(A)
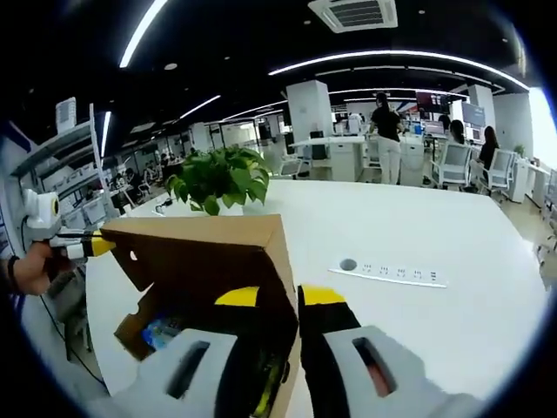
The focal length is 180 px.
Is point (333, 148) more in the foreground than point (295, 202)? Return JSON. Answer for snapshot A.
{"estimate": false}
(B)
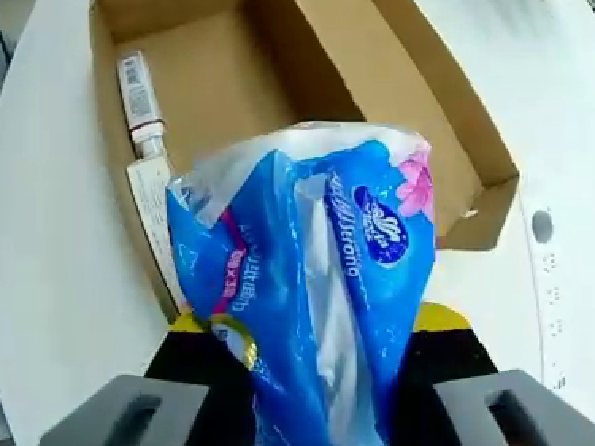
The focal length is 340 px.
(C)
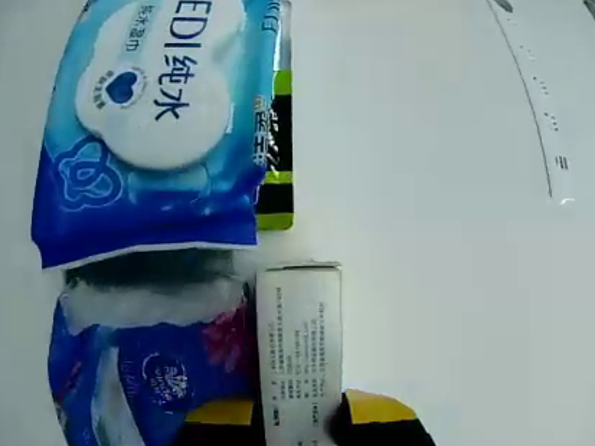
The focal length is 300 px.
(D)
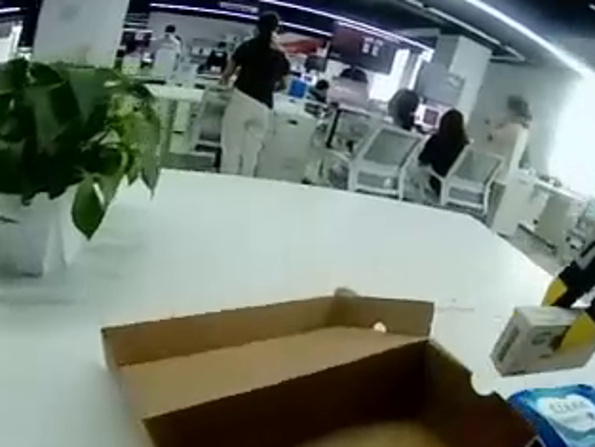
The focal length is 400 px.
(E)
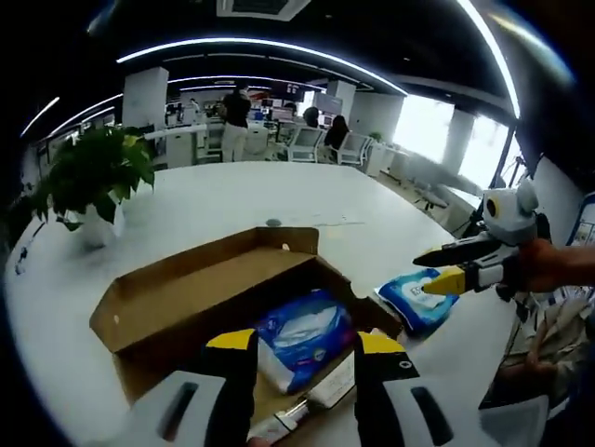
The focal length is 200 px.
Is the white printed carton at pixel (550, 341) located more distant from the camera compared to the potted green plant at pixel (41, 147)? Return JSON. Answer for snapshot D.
{"estimate": false}
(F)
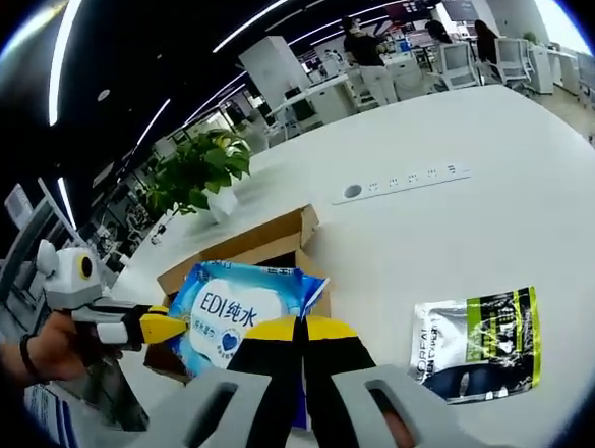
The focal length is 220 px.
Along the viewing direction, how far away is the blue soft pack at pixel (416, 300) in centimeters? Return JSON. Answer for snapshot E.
{"estimate_cm": 29.0}
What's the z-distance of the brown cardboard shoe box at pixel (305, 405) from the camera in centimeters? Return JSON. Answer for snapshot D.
{"estimate_cm": 31.1}
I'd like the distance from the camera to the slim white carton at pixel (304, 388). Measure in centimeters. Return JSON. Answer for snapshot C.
{"estimate_cm": 9.2}
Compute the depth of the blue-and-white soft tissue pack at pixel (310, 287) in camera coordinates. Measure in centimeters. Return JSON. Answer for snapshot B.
{"estimate_cm": 7.7}
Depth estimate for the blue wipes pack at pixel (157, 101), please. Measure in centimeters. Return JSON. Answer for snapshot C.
{"estimate_cm": 11.0}
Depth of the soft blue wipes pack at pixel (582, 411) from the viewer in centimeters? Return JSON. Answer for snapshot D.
{"estimate_cm": 35.8}
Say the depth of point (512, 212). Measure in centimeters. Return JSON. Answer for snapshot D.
{"estimate_cm": 372.7}
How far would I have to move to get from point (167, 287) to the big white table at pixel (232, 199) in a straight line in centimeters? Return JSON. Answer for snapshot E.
{"estimate_cm": 37.4}
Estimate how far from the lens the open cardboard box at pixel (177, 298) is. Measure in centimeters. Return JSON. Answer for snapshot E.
{"estimate_cm": 20.1}
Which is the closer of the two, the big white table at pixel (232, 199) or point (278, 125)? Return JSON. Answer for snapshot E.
{"estimate": "big white table at pixel (232, 199)"}
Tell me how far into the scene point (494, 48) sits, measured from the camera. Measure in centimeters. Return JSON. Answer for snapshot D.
{"estimate_cm": 518.5}
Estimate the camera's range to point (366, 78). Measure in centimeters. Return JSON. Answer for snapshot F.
{"estimate_cm": 200.9}
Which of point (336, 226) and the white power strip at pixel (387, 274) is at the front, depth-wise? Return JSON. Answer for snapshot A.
{"estimate": "white power strip at pixel (387, 274)"}
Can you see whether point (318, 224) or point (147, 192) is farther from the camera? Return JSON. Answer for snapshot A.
{"estimate": "point (147, 192)"}
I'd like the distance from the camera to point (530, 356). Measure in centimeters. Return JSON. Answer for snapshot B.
{"estimate_cm": 28.7}
